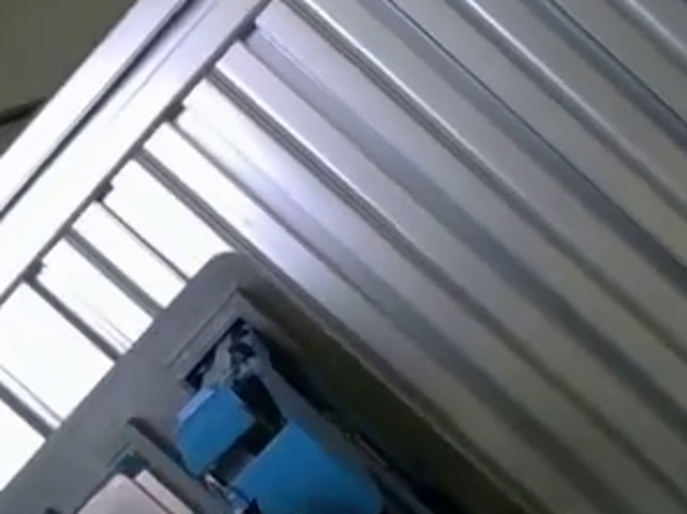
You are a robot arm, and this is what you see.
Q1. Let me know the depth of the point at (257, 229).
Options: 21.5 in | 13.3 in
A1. 13.3 in

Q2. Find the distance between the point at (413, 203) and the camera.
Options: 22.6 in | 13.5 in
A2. 13.5 in

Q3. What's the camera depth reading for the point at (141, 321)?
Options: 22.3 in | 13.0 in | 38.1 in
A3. 13.0 in

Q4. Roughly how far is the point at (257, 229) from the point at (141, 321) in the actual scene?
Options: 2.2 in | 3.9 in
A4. 2.2 in

